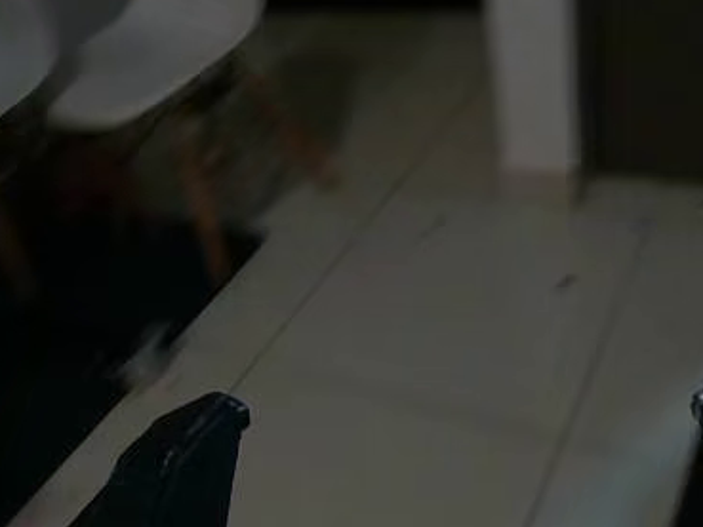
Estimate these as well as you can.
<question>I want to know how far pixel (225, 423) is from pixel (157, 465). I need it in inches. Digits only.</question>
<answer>0.7</answer>
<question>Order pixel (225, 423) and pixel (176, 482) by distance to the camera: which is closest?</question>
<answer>pixel (176, 482)</answer>
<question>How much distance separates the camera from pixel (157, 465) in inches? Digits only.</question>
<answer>3.3</answer>
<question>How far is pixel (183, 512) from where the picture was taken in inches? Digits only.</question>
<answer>3.3</answer>
